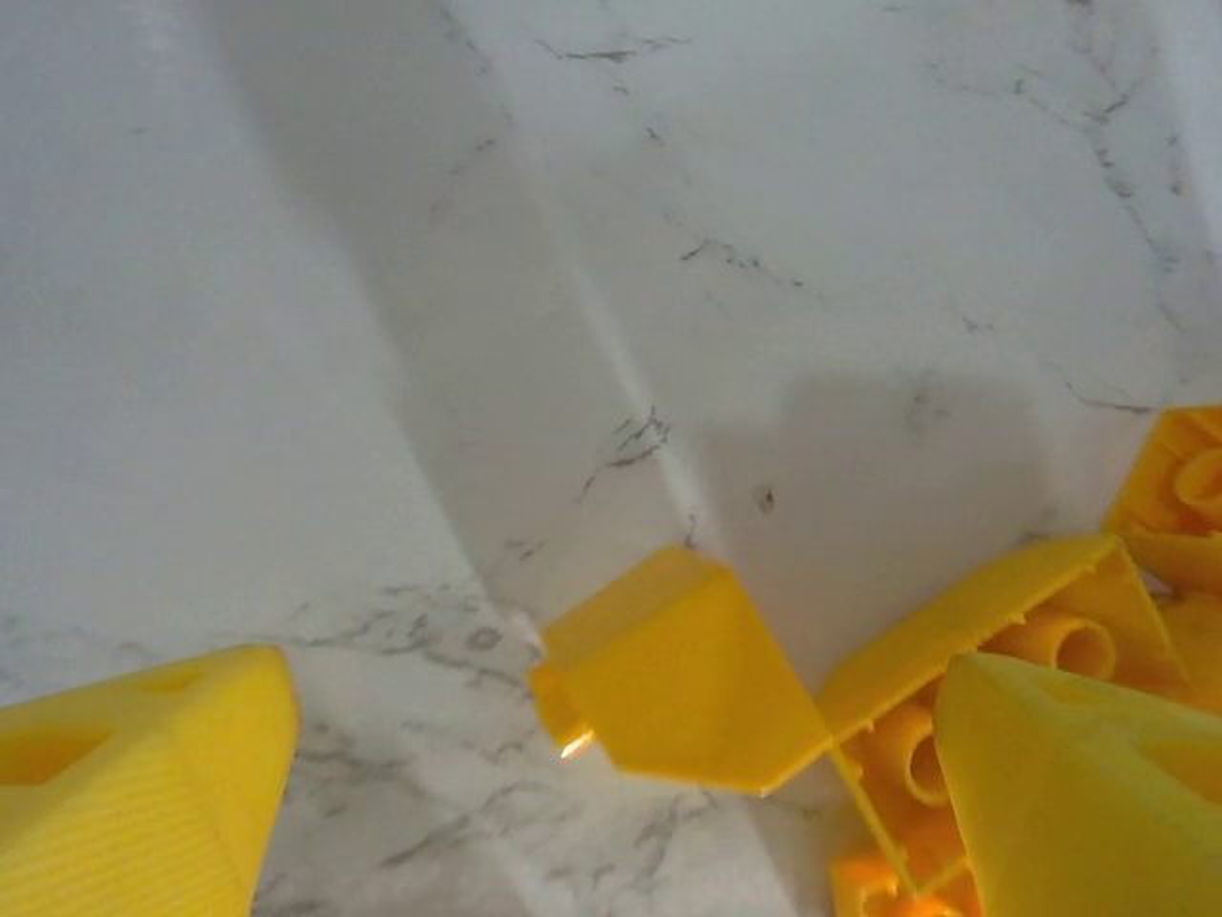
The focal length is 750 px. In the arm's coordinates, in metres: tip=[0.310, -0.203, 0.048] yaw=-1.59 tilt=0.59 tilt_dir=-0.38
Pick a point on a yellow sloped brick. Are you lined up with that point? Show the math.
Yellow sloped brick: at (669, 669)
Going straight down, the gripper lands at: (602, 671)
Error right in the picture ≈ 0.009 m
Error up in the picture ≈ -0.001 m
Picture right, in the arm's axes = (cos(yaw), sin(yaw)) = (cos(-1.59), sin(-1.59)) = (-0.019, -1.000)
Picture up, in the arm's axes = (-sin(yaw), cos(yaw)) = (1.000, -0.019)
Move = error right * picture right + error up * picture up = 0.009 * (-0.019, -1.000) + (-0.001) * (1.000, -0.019) = (-0.001, -0.009) m
Goal = tip + move = (0.310, -0.203) + (-0.001, -0.009) = (0.309, -0.212) m
Length of the move = sqrt((-0.001)^2 + (-0.009)^2) = 0.009 m
Lined up (within 0.02 m)? 0.009 < 0.02, so yes
